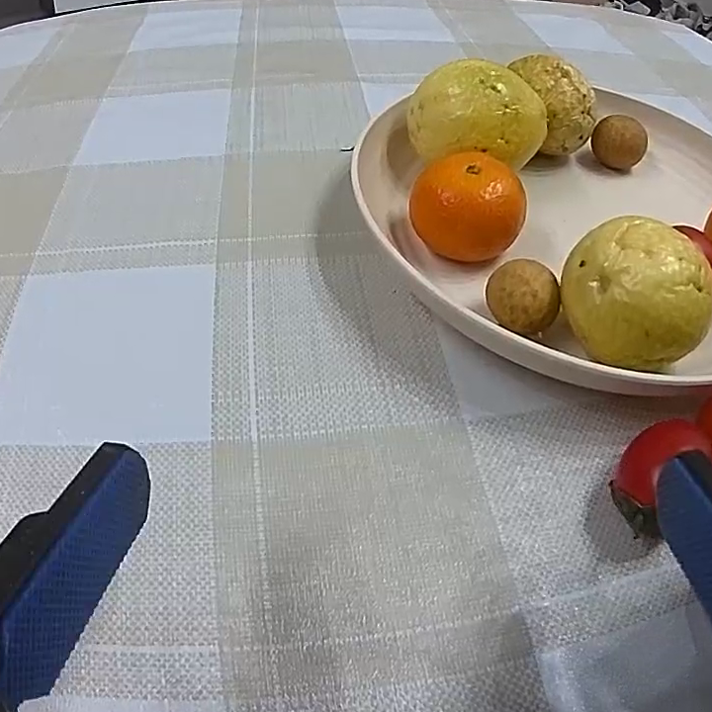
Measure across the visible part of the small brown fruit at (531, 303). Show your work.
True size ~ 2.7 cm
Edge pixels: (497, 269), (551, 323)
Size in pixels = sqrt((551 - 497)**2 + (323 - 269)**2) = 76 px
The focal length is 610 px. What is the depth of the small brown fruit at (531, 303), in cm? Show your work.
Distance from the camera = focal length * true size / size in pixels = 610 * 2.7 / 76 = 21.7 cm
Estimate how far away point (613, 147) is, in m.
0.305
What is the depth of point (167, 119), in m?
0.329
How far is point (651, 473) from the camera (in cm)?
15.8
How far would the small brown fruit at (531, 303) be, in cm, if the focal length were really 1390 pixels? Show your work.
Distance from the camera = focal length * true size / size in pixels = 1390 * 2.7 / 76 = 49.4 cm
